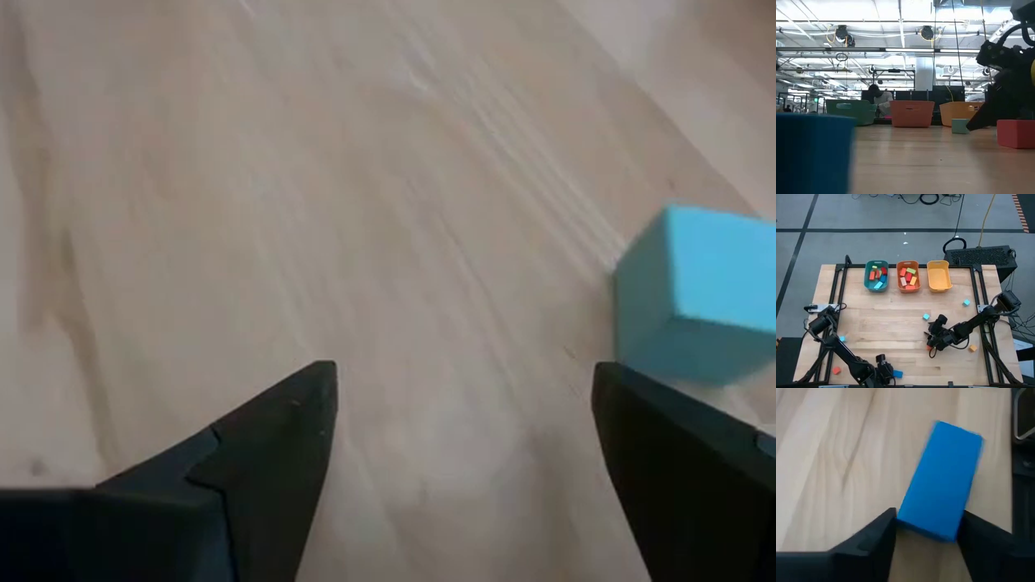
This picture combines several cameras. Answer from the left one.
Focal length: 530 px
Gripper-view vertical move to the light blue cube at <708, 295>: up
the light blue cube at <708, 295> L/R of the fingertips: right
end effector approach distance the light blue cube at <708, 295>: 10mm
